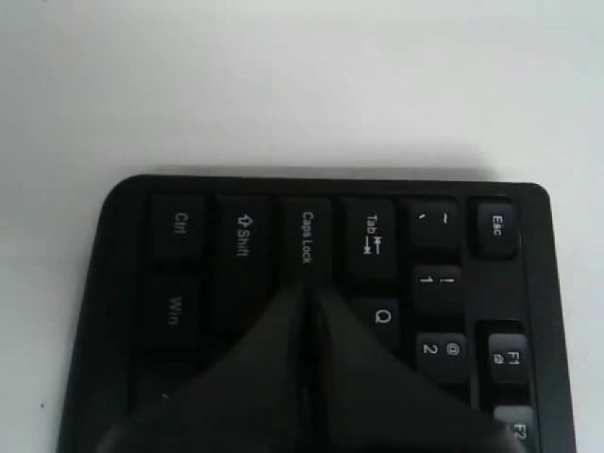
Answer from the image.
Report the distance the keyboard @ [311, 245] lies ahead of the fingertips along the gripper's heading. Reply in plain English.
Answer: The forward distance from the fingertips along the tool axis to the keyboard @ [311, 245] is 2.5 cm.
